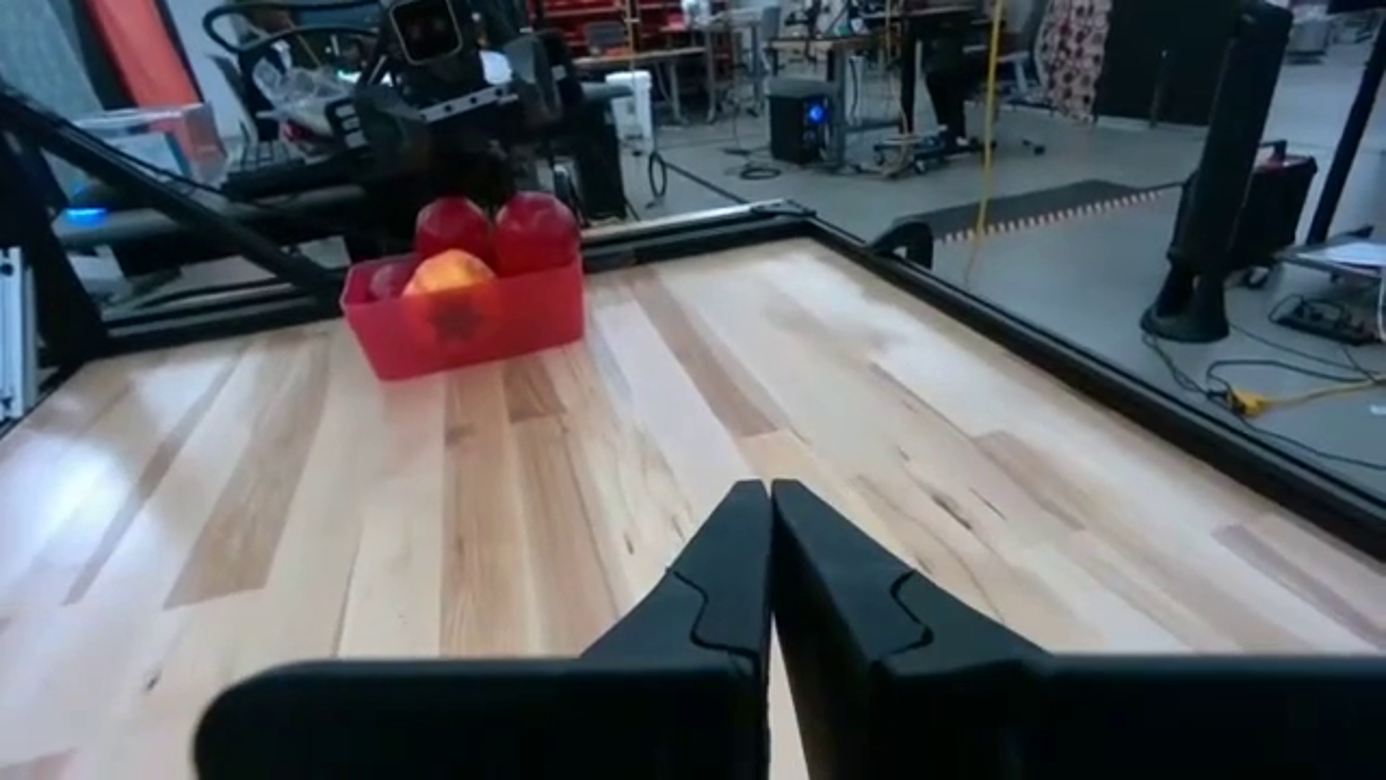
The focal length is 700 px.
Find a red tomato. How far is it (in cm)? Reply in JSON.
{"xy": [535, 224], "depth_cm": 54.1}
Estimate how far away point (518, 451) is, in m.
0.440
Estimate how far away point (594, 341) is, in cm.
58.7
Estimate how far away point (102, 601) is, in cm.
34.4
